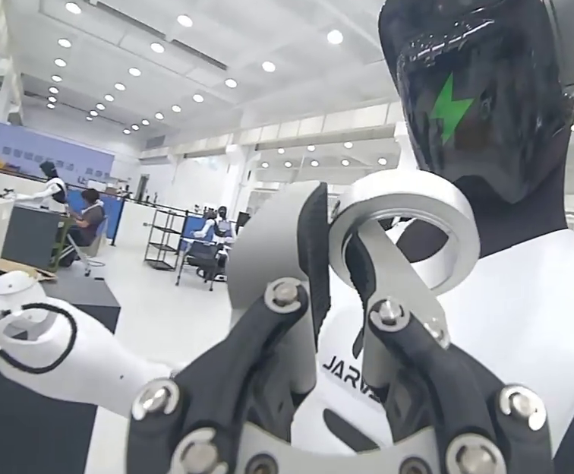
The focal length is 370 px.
distance from camera to point (42, 61) - 7.15 meters
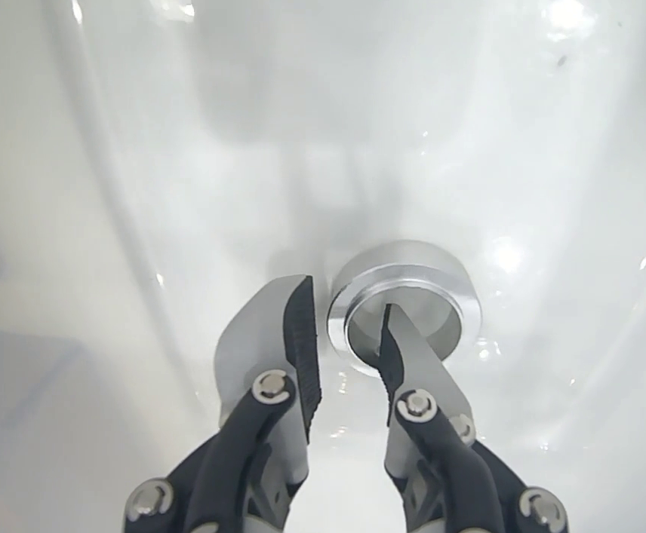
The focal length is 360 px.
distance from camera to point (423, 215) - 0.11 meters
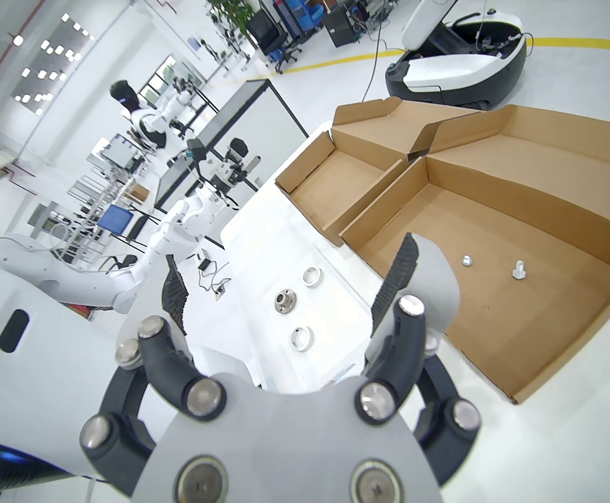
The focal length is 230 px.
distance from camera to point (117, 155) - 4.82 meters
